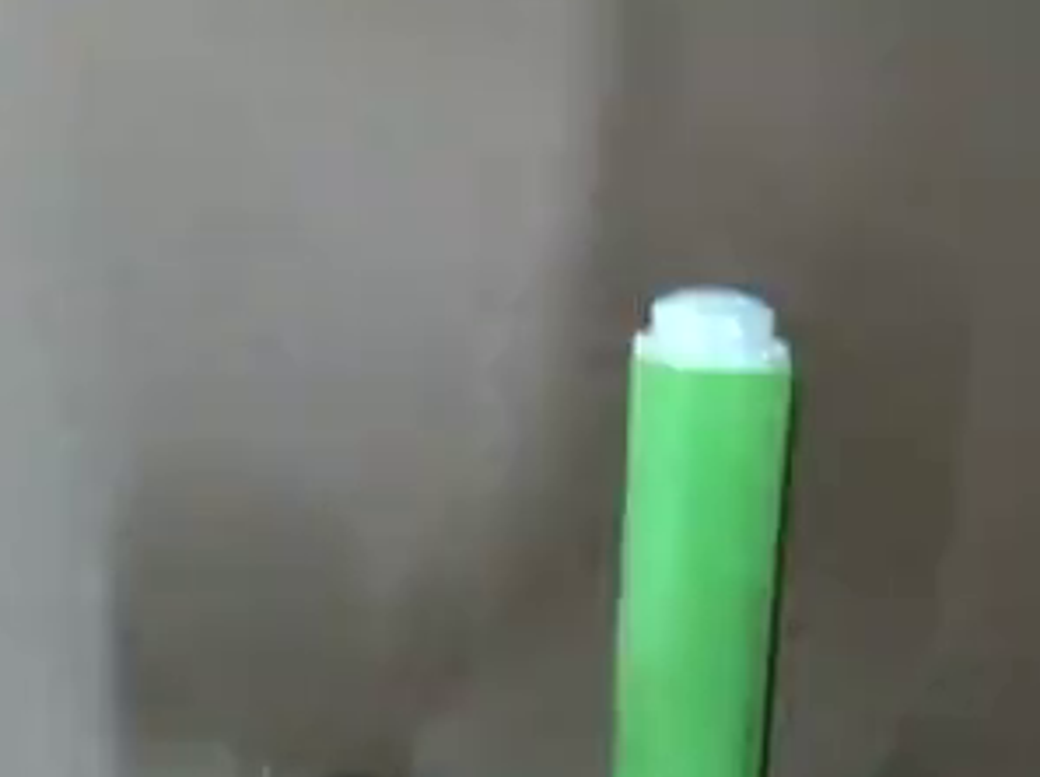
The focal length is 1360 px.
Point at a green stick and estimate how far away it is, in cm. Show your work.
Pixel: (709, 411)
Edge pixels: (617, 749), (760, 759)
Size in pixels = √((760 - 617)² + (759 - 749)²) = 143 px
True size ≈ 1.5 cm
Depth = focal length · true size / size in pixels = 1360 · 1.5 / 143 = 14.3 cm
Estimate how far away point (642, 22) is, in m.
0.130
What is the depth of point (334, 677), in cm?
14.3
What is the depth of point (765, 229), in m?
0.133
